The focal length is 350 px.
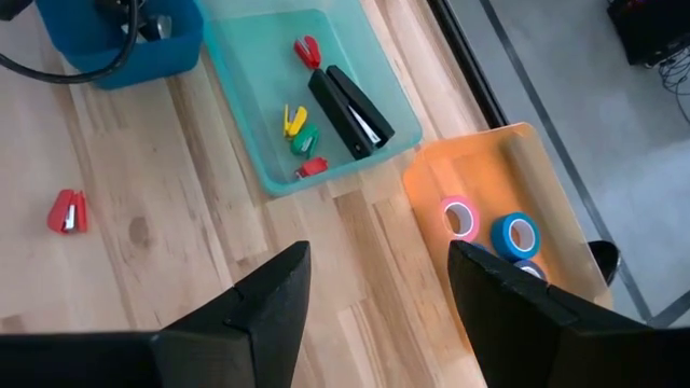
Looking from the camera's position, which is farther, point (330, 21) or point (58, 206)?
point (330, 21)

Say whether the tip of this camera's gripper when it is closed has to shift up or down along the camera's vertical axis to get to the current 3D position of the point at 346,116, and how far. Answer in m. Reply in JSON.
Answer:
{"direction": "up", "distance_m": 0.111}

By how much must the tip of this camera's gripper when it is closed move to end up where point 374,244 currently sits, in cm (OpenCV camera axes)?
(1.9, 3.9, 30.4)

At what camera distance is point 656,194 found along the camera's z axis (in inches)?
78.86

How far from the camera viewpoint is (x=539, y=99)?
1.910 m

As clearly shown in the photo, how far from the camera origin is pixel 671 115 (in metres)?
2.269

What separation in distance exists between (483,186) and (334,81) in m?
0.249

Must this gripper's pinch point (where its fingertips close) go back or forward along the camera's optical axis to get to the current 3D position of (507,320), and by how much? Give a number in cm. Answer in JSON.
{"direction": "back", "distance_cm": 3.5}

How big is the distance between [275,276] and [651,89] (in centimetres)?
306.1

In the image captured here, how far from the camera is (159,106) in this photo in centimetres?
37.6

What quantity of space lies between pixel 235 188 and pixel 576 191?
193.1 cm

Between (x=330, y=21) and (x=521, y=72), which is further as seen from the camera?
(x=521, y=72)

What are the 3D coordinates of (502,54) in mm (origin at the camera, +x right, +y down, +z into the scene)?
(848, -778, 1917)

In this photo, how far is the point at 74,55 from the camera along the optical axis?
30.3cm

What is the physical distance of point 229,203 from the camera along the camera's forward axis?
14.63 inches

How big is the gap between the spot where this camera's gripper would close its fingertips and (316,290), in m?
0.285

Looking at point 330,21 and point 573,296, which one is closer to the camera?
point 573,296

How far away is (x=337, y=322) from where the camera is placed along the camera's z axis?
0.375 meters

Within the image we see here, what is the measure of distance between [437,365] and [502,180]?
10.54 inches

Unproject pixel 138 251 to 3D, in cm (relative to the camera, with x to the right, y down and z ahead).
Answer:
(-20.2, 5.4, 33.1)

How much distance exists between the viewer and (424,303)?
1.358 ft

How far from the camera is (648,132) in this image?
2.144m

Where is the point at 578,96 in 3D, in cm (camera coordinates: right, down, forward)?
(134.2, -57.8, 202.7)

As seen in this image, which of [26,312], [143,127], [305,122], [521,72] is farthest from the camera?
[521,72]

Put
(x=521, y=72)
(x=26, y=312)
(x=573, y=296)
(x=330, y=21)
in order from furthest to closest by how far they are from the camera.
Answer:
(x=521, y=72), (x=330, y=21), (x=26, y=312), (x=573, y=296)

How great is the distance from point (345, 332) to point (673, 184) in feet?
8.532

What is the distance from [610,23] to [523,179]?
265.3 centimetres
